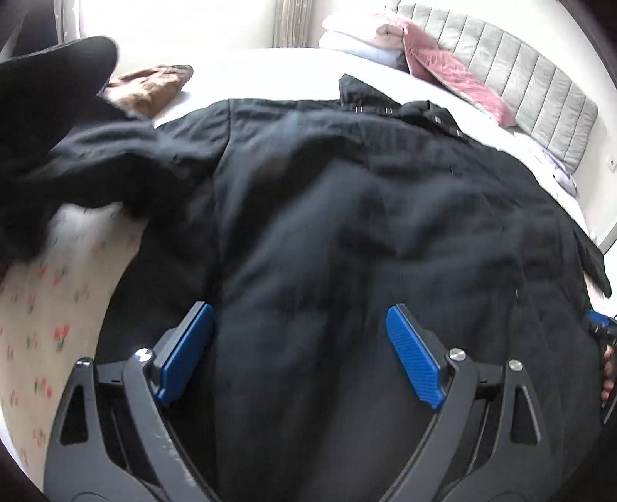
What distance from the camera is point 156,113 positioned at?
28.9cm

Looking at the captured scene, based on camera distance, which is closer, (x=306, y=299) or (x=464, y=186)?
(x=306, y=299)

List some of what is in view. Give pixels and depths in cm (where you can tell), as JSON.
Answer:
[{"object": "large black quilted coat", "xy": [347, 216], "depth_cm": 14.1}, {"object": "brown cushion", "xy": [146, 89], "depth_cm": 26.7}, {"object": "grey padded headboard", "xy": [520, 89]}]

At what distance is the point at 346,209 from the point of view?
0.474 feet

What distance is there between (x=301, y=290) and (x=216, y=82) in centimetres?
50.7

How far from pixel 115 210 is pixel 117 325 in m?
0.099

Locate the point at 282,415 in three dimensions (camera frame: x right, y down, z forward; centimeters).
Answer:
(-0.7, 6.8, 7.6)

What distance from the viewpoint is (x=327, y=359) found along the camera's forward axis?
0.092m

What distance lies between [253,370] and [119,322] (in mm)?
73

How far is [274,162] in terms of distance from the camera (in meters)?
0.158

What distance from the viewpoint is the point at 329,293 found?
4.33 inches

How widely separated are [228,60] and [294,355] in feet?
3.092

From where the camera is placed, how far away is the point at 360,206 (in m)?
0.150

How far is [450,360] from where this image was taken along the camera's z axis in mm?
63

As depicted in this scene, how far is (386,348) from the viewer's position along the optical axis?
99 mm

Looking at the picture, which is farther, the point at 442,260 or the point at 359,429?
the point at 442,260

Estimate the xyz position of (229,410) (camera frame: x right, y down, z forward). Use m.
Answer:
(-0.029, 0.067, 0.075)

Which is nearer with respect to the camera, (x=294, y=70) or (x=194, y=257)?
(x=194, y=257)
